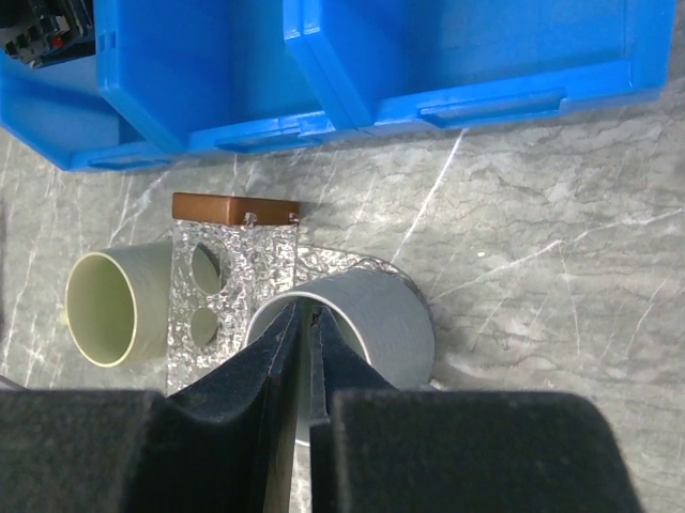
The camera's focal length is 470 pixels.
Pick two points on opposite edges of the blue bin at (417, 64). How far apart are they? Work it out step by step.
Actual span ≈ 16.5 cm
Opposite edges: (302, 67), (666, 67)
Span in the image = 666 − 302 = 364 px
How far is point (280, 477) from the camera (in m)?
0.09
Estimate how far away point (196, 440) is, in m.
0.04
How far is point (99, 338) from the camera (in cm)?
38.5
